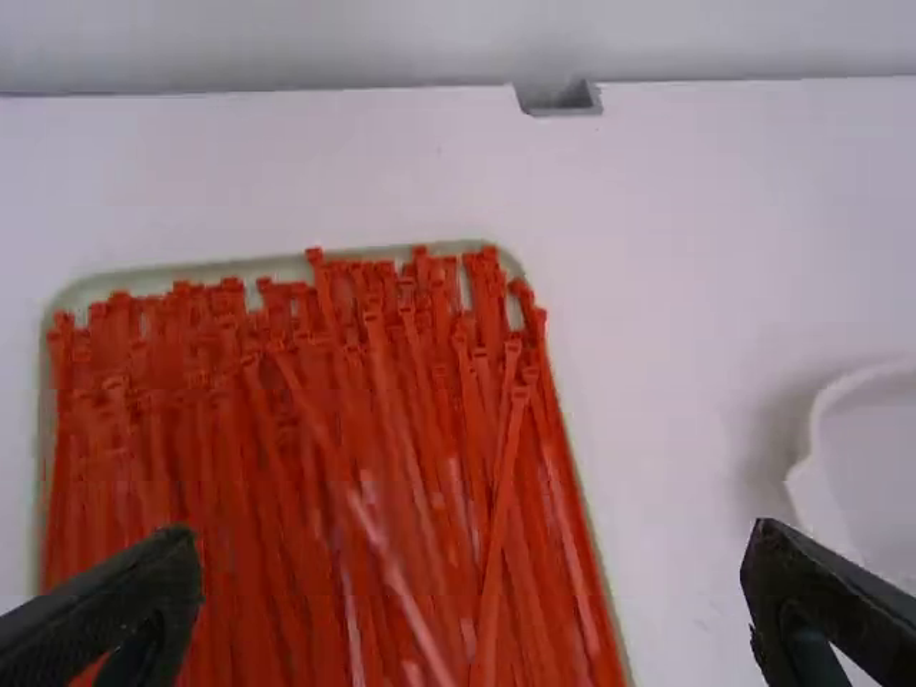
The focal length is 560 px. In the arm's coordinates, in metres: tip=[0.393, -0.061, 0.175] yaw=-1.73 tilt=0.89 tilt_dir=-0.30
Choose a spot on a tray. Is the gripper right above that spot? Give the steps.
Tray: at (171, 269)
Going straight down, the gripper lands at: (404, 583)
Gap right in the picture: about -0.135 m
Gap up in the picture: about 0.159 m
Picture right, in the arm's axes = (cos(yaw), sin(yaw)) = (cos(-1.73), sin(-1.73)) = (-0.159, -0.987)
Picture up, in the arm's axes = (-sin(yaw), cos(yaw)) = (0.987, -0.159)
Move = gap right * picture right + gap up * picture up = -0.135 * (-0.159, -0.987) + 0.159 * (0.987, -0.159) = (0.178, 0.108) m
Target = tip + move = (0.393, -0.061) + (0.178, 0.108) = (0.571, 0.047) m
Distance to move = sqrt(0.178^2 + 0.108^2) = 0.208 m
Lined up (within 0.02 m)? 0.208 >= 0.02, so no
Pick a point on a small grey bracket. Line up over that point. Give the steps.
Small grey bracket: at (557, 98)
Going straight down, the gripper lands at: (404, 583)
Gap right in the picture: about 0.106 m
Gap up in the picture: about 0.354 m
Picture right, in the arm's axes = (cos(yaw), sin(yaw)) = (cos(-1.73), sin(-1.73)) = (-0.159, -0.987)
Picture up, in the arm's axes = (-sin(yaw), cos(yaw)) = (0.987, -0.159)
Move = gap right * picture right + gap up * picture up = 0.106 * (-0.159, -0.987) + 0.354 * (0.987, -0.159) = (0.333, -0.161) m
Target = tip + move = (0.393, -0.061) + (0.333, -0.161) = (0.726, -0.222) m
Distance to move = sqrt(0.333^2 + (-0.161)^2) = 0.370 m
Already lined up (within 0.02 m)? 0.370 >= 0.02, so no
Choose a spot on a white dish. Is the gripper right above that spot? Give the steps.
White dish: at (868, 445)
Going straight down, the gripper lands at: (404, 583)
Gap right in the picture: about 0.297 m
Gap up in the picture: about 0.081 m
Picture right, in the arm's axes = (cos(yaw), sin(yaw)) = (cos(-1.73), sin(-1.73)) = (-0.159, -0.987)
Picture up, in the arm's axes = (-sin(yaw), cos(yaw)) = (0.987, -0.159)
Move = gap right * picture right + gap up * picture up = 0.297 * (-0.159, -0.987) + 0.081 * (0.987, -0.159) = (0.033, -0.306) m
Target = tip + move = (0.393, -0.061) + (0.033, -0.306) = (0.426, -0.367) m
Distance to move = sqrt(0.033^2 + (-0.306)^2) = 0.308 m
Lined up (within 0.02 m)? 0.308 >= 0.02, so no
